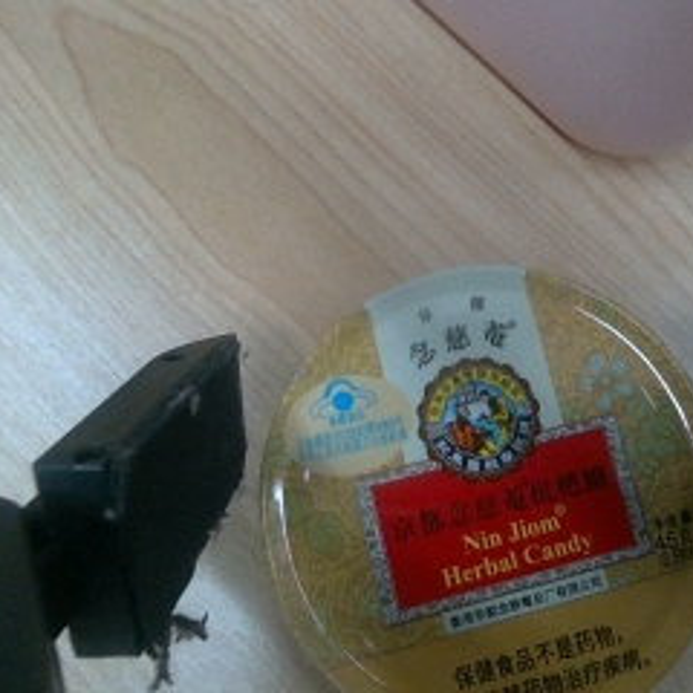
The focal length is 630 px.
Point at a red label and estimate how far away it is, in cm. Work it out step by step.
Pixel: (486, 532)
Opposite edges: (384, 550), (622, 488)
Size in the image = sqrt((622 - 384)^2 + (550 - 488)^2) = 246 px
Physical size: about 3.6 cm
Distance from the camera = focal length * physical size / size in the image = 630 * 3.6 / 246 = 9.2 cm
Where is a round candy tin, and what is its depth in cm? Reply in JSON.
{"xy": [495, 474], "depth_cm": 9.3}
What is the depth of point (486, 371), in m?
0.10
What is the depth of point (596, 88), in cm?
10.5
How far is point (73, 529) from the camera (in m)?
0.06
